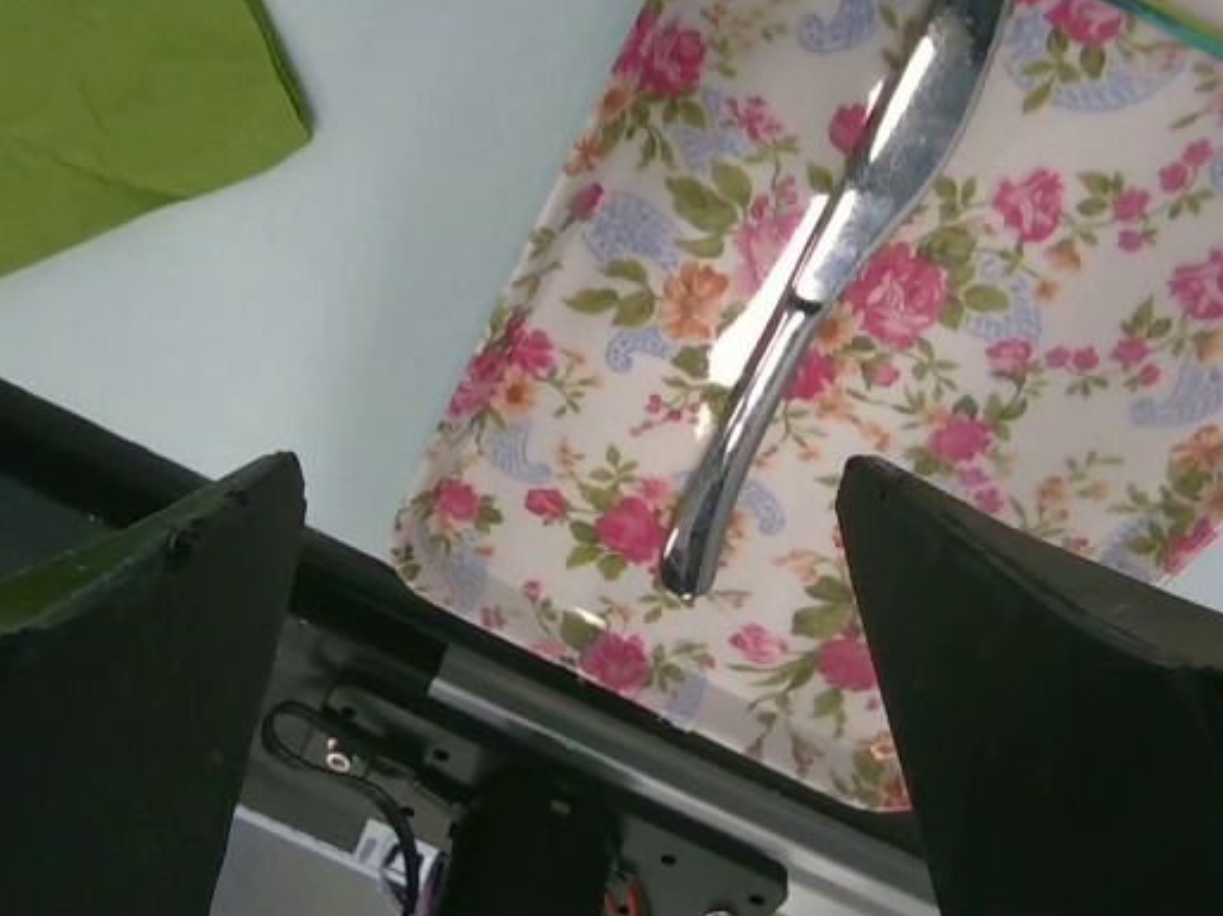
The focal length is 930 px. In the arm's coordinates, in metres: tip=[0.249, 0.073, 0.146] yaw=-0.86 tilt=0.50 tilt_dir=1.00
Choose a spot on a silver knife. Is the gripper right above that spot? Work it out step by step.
Silver knife: at (850, 215)
Going straight down, the gripper lands at: (645, 239)
Error right in the image: about 0.057 m
Error up in the image: about 0.011 m
Image right, in the arm's axes = (cos(yaw), sin(yaw)) = (cos(-0.86), sin(-0.86)) = (0.652, -0.758)
Image up, in the arm's axes = (-sin(yaw), cos(yaw)) = (0.758, 0.652)
Move = error right * image right + error up * image up = 0.057 * (0.652, -0.758) + 0.011 * (0.758, 0.652) = (0.046, -0.036) m
Goal = tip + move = (0.249, 0.073) + (0.046, -0.036) = (0.295, 0.037) m
Distance to move = sqrt(0.046^2 + (-0.036)^2) = 0.058 m
Lined up (within 0.02 m)? 0.058 >= 0.02, so no
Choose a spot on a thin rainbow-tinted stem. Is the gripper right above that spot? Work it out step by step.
Thin rainbow-tinted stem: at (1159, 3)
Going straight down, the gripper lands at: (645, 239)
Error right in the image: about 0.123 m
Error up in the image: about 0.065 m
Image right, in the arm's axes = (cos(yaw), sin(yaw)) = (cos(-0.86), sin(-0.86)) = (0.652, -0.758)
Image up, in the arm's axes = (-sin(yaw), cos(yaw)) = (0.758, 0.652)
Move = error right * image right + error up * image up = 0.123 * (0.652, -0.758) + 0.065 * (0.758, 0.652) = (0.129, -0.051) m
Goal = tip + move = (0.249, 0.073) + (0.129, -0.051) = (0.378, 0.022) m
Distance to move = sqrt(0.129^2 + (-0.051)^2) = 0.139 m
Lined up (within 0.02 m)? 0.139 >= 0.02, so no
